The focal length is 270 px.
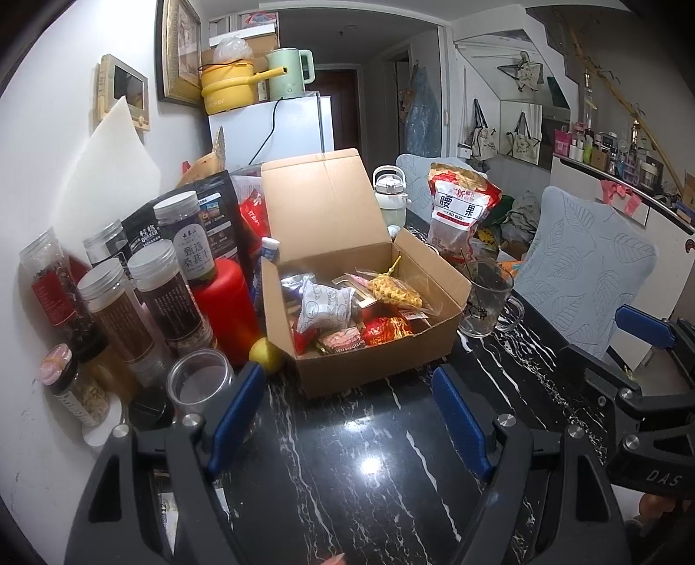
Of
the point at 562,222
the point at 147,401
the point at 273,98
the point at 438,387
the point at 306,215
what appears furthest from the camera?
the point at 273,98

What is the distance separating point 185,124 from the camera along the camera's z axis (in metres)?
0.714

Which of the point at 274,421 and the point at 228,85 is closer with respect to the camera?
the point at 274,421

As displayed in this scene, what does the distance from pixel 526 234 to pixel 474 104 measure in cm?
114.8

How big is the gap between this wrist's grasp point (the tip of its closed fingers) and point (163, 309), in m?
0.224

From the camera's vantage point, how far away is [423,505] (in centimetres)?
21.7

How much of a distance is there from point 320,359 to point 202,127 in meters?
1.236

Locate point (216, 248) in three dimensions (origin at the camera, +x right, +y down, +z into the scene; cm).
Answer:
(-21.9, -7.7, 40.8)

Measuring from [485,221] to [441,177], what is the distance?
1.966 meters

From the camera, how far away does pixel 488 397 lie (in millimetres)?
322

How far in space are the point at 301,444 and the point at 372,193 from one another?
48.8 centimetres

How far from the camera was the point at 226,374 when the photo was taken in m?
0.255

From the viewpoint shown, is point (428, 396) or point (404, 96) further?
point (404, 96)

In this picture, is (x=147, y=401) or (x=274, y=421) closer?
(x=147, y=401)

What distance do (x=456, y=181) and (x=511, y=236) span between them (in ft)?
5.562

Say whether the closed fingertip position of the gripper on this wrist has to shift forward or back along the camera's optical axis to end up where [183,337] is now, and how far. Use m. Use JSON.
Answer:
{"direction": "forward", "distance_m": 0.136}

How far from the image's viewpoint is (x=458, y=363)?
0.378 meters

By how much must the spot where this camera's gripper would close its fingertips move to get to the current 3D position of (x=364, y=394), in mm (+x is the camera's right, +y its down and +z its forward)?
(25, 105, 220)

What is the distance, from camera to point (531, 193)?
1741 mm

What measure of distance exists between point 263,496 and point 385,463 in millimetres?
151

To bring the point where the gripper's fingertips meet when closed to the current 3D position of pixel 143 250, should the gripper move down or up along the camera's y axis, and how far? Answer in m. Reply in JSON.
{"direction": "up", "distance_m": 0.084}

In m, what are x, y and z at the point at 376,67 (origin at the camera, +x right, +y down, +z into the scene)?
(0.396, -2.967, 2.541)

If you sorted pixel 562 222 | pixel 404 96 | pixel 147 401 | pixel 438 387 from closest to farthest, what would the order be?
pixel 438 387
pixel 147 401
pixel 562 222
pixel 404 96

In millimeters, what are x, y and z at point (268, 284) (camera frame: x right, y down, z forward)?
(-117, -14, 388)

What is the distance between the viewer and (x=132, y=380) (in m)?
0.233

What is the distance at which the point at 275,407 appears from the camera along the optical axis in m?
0.339

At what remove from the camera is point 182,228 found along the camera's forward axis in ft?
0.852
